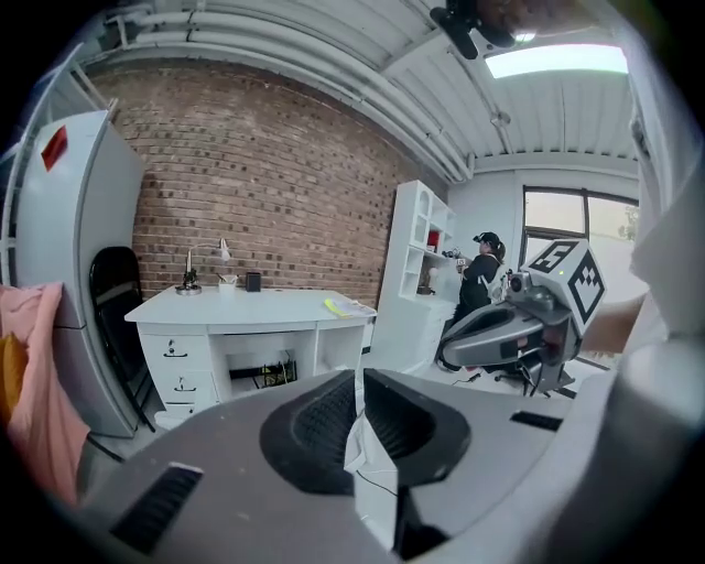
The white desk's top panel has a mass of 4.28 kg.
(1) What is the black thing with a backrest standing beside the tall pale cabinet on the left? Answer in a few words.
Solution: A folding chair
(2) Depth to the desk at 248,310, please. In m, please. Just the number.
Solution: 0.7
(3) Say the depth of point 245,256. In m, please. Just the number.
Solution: 1.0
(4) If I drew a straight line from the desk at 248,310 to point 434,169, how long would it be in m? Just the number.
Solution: 2.8
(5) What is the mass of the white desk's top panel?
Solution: The white desk's top panel has a mass of 4.28 kg.
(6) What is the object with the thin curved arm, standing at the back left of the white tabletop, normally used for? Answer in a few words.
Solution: Lighting the work area
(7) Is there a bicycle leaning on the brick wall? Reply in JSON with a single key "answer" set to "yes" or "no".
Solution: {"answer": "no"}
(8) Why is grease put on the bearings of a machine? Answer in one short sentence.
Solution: Grease reduces friction and wear between the moving parts.
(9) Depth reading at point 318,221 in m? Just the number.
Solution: 1.3
